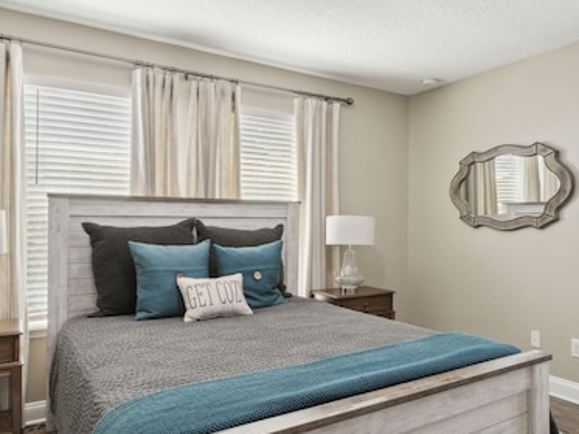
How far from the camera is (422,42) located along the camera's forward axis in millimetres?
3318

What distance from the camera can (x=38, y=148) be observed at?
328cm

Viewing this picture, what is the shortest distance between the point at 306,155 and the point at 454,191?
132 cm

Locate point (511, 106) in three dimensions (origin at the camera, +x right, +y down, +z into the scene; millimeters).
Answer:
(1743, -875, 3602)

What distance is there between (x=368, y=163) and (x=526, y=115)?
1.45 m

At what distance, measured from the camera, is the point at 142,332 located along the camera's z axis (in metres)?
2.45

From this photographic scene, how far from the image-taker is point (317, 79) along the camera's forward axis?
419 centimetres

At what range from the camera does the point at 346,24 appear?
3.11 m

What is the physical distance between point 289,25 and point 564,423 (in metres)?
3.06

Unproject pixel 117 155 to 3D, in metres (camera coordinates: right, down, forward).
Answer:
(-1.11, -0.40, 3.45)

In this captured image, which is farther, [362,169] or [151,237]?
[362,169]

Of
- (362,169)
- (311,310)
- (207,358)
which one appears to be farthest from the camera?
(362,169)

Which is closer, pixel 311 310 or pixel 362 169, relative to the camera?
pixel 311 310

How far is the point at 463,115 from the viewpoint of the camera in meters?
4.05

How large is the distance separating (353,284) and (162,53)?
7.13 feet

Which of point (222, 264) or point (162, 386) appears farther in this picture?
point (222, 264)

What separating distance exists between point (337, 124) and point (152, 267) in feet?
6.86

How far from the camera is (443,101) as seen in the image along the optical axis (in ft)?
14.0

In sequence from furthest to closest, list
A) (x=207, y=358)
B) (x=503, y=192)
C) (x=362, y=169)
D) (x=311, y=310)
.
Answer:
1. (x=362, y=169)
2. (x=503, y=192)
3. (x=311, y=310)
4. (x=207, y=358)

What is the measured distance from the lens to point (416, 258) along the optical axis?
451cm

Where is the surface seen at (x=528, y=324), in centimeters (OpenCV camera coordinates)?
(181, 82, 339)

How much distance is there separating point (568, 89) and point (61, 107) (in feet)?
11.1

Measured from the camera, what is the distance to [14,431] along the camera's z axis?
2589 mm
